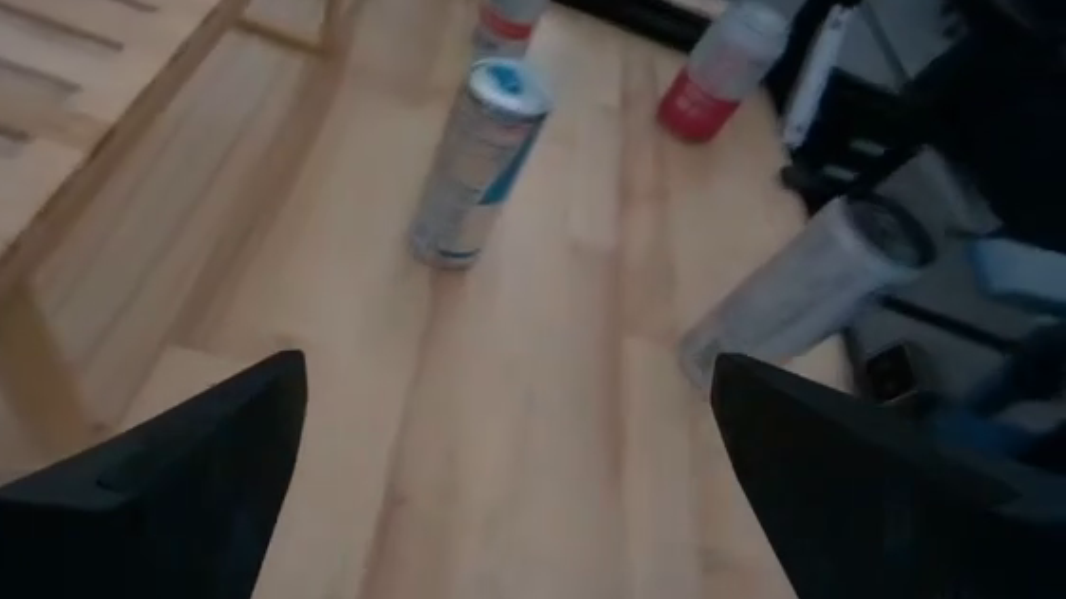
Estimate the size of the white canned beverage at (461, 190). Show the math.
True span ≈ 14.1 cm
Edges: (426, 262), (523, 63)
Span in pixels = √((523 − 426)² + (262 − 63)²) = 221 px
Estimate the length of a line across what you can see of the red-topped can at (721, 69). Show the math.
True span ≈ 6.3 cm
Edges: (694, 49), (750, 91)
Span in pixels = √((750 − 694)² + (91 − 49)²) = 70 px
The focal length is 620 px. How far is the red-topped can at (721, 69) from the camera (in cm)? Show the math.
Distance = focal length × true span / span in pixels = 620 × 6.3 / 70 = 55.8 cm
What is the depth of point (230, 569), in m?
0.078
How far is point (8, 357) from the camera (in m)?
0.178
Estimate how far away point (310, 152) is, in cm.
44.2
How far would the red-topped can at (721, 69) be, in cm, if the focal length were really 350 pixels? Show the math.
Distance = focal length × true span / span in pixels = 350 × 6.3 / 70 = 31.5 cm
